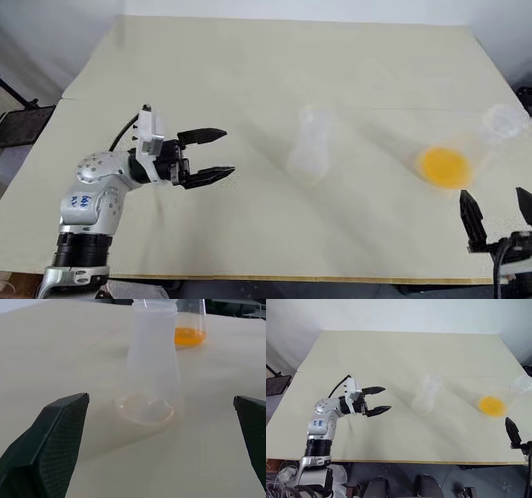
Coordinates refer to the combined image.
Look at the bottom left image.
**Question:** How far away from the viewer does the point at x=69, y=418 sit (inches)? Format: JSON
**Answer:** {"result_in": 3.1}

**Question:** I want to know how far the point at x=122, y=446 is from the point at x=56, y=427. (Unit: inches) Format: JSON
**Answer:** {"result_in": 6.8}

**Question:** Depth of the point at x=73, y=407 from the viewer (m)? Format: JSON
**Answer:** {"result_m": 0.084}

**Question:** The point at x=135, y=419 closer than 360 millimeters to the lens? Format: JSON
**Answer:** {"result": true}

